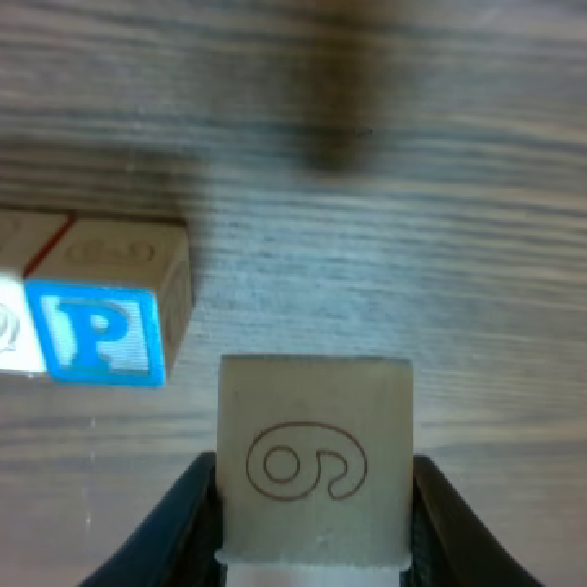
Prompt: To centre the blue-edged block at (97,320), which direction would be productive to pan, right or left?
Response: Left

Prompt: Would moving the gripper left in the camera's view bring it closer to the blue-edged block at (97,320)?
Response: Yes

